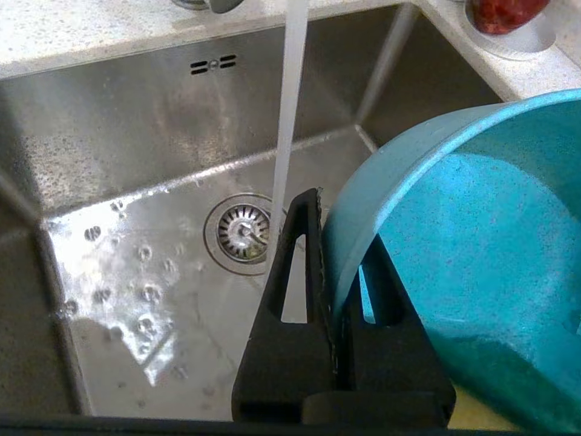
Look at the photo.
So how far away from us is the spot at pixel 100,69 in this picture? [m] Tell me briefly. The spot at pixel 100,69 sits 0.352m from the camera.
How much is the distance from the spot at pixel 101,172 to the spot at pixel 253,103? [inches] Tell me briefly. The distance from the spot at pixel 101,172 to the spot at pixel 253,103 is 7.6in.
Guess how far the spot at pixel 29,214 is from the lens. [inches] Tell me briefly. In this image, the depth of the spot at pixel 29,214 is roughly 17.3in.
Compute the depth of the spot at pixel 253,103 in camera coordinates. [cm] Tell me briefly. Along the camera's viewing axis, the spot at pixel 253,103 is 47.2cm out.
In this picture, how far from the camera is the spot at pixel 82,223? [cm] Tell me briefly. The spot at pixel 82,223 appears at a camera distance of 46.5cm.
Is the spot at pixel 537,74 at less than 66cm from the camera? yes
